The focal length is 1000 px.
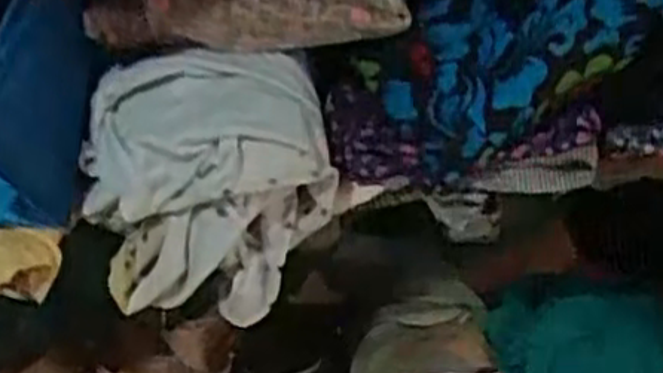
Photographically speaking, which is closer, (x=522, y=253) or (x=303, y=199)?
(x=303, y=199)

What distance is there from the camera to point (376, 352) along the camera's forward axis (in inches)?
36.82

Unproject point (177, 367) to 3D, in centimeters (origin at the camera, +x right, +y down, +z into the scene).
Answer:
(-15.1, 17.8, 98.5)

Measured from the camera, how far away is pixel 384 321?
3.103 ft

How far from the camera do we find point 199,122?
0.759m

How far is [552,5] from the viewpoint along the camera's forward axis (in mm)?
716

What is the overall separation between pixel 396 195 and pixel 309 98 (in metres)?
0.103

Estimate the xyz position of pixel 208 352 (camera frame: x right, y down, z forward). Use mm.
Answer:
(-121, 164, 988)

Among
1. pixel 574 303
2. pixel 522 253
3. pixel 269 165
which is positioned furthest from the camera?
pixel 522 253

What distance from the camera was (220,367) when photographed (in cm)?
98.1

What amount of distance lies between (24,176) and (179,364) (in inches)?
11.90

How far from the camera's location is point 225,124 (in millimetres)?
750

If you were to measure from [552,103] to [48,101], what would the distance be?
0.374m

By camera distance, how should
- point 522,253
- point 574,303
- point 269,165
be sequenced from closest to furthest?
point 269,165, point 574,303, point 522,253

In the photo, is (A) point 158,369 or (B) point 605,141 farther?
(A) point 158,369

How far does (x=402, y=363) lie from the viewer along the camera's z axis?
927 millimetres

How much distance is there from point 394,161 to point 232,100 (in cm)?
13.2

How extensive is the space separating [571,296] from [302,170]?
36.3 centimetres

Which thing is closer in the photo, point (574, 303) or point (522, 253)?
point (574, 303)

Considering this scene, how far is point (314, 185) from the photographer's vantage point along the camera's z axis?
76.6 centimetres

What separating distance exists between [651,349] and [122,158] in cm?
51.7

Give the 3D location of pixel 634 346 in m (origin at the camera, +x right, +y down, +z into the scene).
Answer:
(0.286, 0.152, 0.928)

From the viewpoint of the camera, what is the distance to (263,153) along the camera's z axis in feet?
2.464
